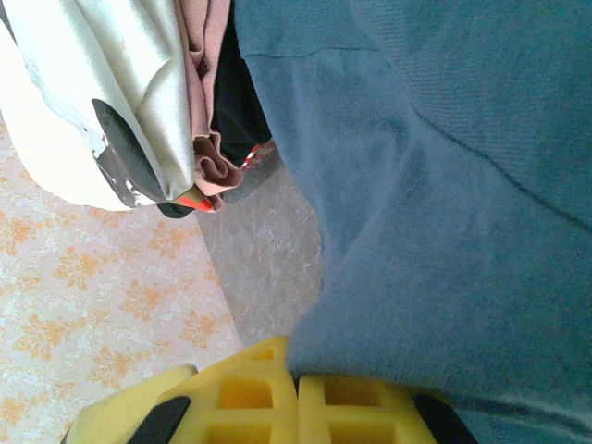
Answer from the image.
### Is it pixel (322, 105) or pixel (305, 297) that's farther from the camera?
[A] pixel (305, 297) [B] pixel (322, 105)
[A]

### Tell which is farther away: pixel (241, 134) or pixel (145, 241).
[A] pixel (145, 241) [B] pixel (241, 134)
[A]

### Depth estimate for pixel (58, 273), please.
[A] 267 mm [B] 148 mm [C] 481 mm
[C]

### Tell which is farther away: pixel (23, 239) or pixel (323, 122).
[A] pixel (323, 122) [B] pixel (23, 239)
[B]

